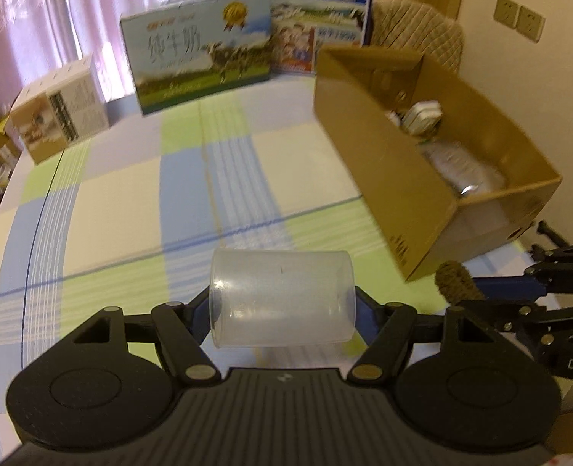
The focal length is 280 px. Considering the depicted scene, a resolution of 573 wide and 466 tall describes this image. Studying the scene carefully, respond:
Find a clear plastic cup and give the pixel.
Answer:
[282,297]

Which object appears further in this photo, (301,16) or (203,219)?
(301,16)

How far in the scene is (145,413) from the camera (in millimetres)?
44

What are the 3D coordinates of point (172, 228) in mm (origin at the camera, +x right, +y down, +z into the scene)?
(-135, -5, 320)

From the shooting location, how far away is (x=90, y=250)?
29.5cm

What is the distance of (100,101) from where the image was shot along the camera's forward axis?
0.39 metres

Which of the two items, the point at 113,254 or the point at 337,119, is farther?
the point at 337,119

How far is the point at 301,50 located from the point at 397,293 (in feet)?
1.68

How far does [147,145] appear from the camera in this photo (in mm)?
408

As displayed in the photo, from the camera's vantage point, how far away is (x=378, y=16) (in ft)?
1.66

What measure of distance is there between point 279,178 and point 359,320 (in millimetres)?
274

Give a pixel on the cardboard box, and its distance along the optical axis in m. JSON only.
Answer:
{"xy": [400, 185], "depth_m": 0.255}

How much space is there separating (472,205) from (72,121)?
597mm

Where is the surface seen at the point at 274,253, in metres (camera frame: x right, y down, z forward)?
(-0.006, 0.010, 0.141)

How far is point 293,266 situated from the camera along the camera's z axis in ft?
0.44

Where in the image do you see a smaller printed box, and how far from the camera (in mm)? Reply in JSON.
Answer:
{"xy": [58, 116], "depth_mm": 352}

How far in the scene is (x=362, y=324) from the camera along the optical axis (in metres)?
0.12

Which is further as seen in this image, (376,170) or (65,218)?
(65,218)

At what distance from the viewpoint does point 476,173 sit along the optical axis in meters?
0.31

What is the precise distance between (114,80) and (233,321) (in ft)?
5.01
